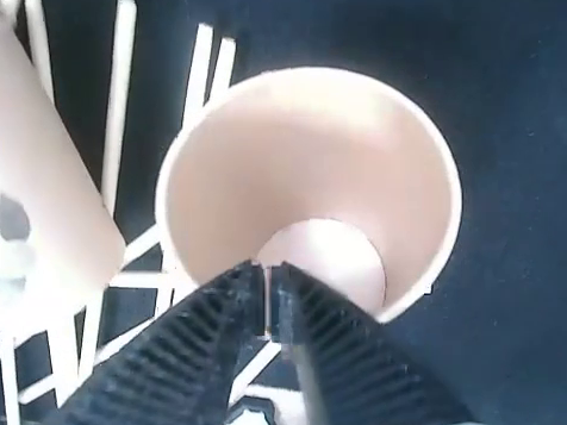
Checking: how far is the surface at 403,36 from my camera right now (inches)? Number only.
7.0
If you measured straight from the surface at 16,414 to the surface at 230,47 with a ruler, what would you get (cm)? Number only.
22.1
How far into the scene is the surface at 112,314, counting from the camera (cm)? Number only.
25.0
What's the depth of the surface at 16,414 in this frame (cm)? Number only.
28.2
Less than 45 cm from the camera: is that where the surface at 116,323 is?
yes
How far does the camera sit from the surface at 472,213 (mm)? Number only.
215
